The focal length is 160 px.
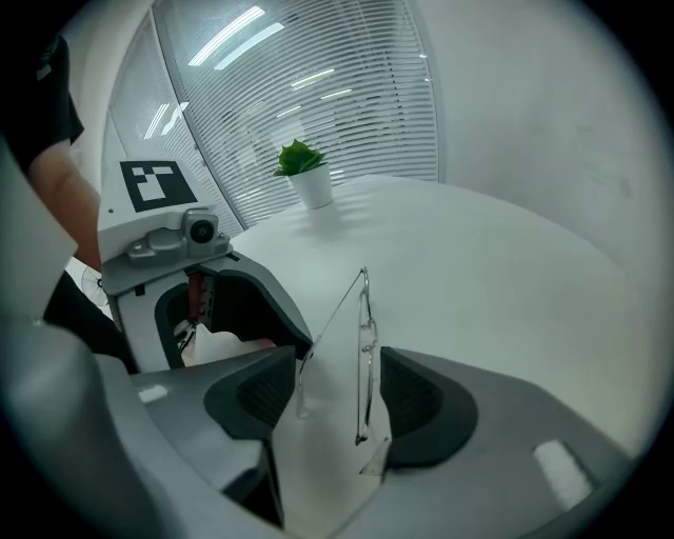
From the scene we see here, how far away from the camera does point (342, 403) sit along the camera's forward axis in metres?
0.103

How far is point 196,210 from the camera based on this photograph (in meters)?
0.092

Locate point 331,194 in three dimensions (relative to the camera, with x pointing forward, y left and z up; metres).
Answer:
(0.409, 0.018, 0.200)

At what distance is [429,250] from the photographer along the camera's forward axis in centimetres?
20.0

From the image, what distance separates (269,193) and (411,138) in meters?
0.709

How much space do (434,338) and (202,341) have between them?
292 millimetres

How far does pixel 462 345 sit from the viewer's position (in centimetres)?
10.9

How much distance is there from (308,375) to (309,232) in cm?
26.3

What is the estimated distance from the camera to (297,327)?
0.118m

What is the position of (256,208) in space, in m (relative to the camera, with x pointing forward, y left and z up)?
(0.848, 0.478, 0.347)

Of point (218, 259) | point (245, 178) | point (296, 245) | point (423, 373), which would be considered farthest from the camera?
point (245, 178)

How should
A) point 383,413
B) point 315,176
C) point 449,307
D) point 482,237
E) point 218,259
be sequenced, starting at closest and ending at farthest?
point 383,413 → point 218,259 → point 449,307 → point 482,237 → point 315,176

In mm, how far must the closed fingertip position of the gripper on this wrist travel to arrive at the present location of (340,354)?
40

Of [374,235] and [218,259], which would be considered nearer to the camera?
[218,259]

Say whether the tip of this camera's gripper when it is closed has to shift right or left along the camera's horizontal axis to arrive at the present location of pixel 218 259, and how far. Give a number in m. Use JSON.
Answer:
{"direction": "left", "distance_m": 0.092}

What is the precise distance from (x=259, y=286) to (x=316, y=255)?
0.139 metres

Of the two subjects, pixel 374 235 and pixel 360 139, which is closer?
pixel 374 235

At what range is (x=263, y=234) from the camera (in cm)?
38.5

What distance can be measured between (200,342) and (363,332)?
0.765 ft

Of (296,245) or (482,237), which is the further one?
(296,245)

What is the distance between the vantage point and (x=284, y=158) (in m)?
0.307

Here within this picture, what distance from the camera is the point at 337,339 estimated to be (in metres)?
0.146

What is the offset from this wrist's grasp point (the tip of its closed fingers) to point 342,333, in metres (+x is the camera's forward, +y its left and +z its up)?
(0.043, -0.012, -0.011)

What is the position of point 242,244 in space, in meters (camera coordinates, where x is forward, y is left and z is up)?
(0.375, 0.245, 0.060)

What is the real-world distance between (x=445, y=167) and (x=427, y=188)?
324mm

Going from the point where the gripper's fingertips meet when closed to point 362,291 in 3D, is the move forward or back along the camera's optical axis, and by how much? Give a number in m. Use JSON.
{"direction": "forward", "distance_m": 0.075}

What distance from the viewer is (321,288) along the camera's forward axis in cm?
19.9
